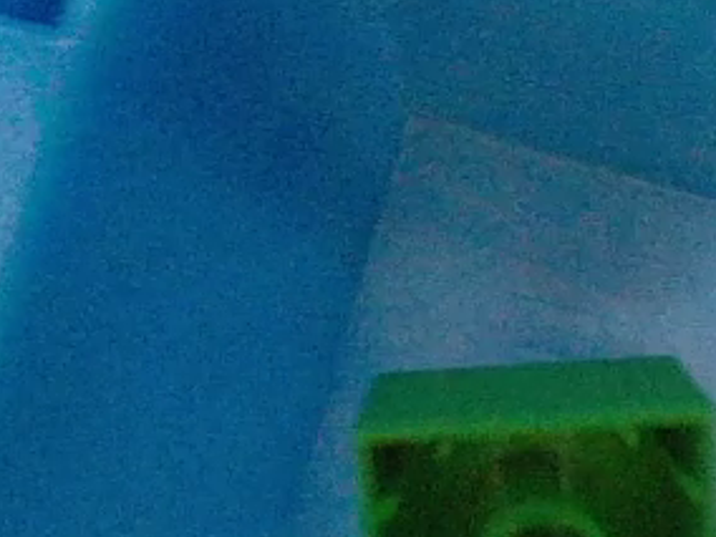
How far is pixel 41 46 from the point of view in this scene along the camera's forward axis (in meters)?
0.070

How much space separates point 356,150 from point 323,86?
24mm

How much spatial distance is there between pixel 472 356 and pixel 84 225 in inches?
3.87

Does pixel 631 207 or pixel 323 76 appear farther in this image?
pixel 631 207

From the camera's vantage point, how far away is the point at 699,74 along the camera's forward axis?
11.4cm

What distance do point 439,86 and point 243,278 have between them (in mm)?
55

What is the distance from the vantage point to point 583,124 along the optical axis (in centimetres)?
14.6

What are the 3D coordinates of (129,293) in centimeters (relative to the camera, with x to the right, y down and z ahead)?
(-1.9, 0.2, 8.8)

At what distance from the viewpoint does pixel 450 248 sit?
168 mm

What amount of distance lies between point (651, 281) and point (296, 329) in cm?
6.3

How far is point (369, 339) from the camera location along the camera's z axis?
169 millimetres

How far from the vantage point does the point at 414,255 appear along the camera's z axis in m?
0.169

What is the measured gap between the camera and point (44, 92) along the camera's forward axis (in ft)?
0.230

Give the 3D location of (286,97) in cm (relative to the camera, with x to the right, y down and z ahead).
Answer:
(-0.7, -1.8, 10.9)

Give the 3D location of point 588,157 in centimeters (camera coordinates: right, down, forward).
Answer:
(3.8, -1.8, 16.1)

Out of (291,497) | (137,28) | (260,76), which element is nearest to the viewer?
(137,28)

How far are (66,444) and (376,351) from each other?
88 mm

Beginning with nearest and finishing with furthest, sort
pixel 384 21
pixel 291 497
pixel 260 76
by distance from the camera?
pixel 260 76 → pixel 384 21 → pixel 291 497

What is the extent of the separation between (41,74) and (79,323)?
0.067 feet

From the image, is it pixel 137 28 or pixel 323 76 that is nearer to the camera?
pixel 137 28

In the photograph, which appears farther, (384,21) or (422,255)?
(422,255)

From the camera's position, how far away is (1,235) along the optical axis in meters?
0.070

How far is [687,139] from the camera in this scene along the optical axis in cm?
13.7
